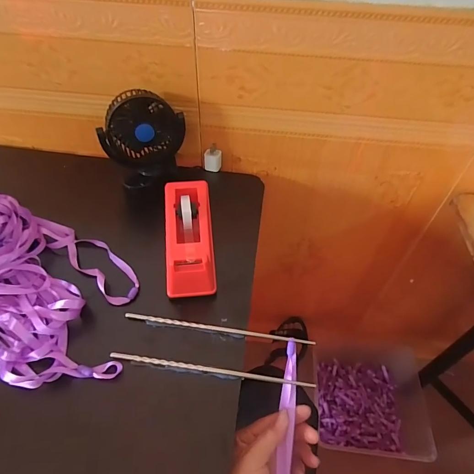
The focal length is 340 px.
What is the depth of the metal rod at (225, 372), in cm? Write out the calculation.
Edges: (109, 354), (316, 386)
Physical span ≈ 22.6 cm
Span in pixels = √((316 − 109)² + (386 − 354)²) = 209 px
Distance from the camera = focal length × physical span / span in pixels = 340 × 22.6 / 209 = 36.8 cm
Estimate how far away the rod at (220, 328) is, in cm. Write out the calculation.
Edges: (124, 315), (316, 342)
Physical span ≈ 22.7 cm
Span in pixels = √((316 − 124)² + (342 − 315)²) = 194 px
Distance from the camera = focal length × physical span / span in pixels = 340 × 22.7 / 194 = 39.8 cm
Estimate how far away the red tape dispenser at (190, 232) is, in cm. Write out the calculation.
Edges: (186, 181), (192, 296)
Physical span ≈ 15.1 cm
Span in pixels = √((192 − 186)² + (296 − 181)²) = 115 px
Distance from the camera = focal length × physical span / span in pixels = 340 × 15.1 / 115 = 44.6 cm
